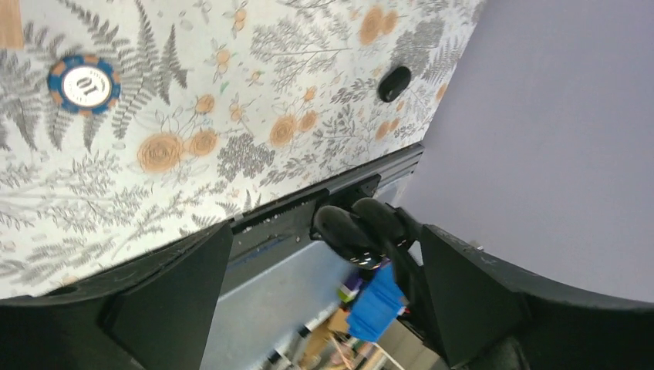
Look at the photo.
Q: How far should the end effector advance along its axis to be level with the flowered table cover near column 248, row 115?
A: 0.195 metres.
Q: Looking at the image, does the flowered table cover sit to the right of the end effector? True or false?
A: False.
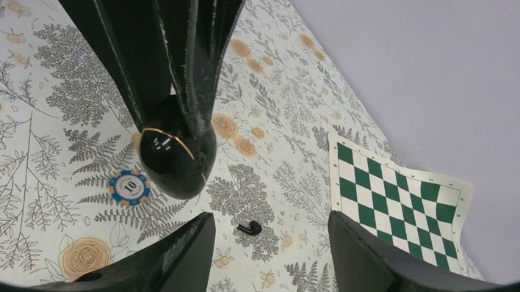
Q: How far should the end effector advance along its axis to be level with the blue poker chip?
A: 0.126 metres.
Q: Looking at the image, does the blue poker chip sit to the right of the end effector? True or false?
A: False.
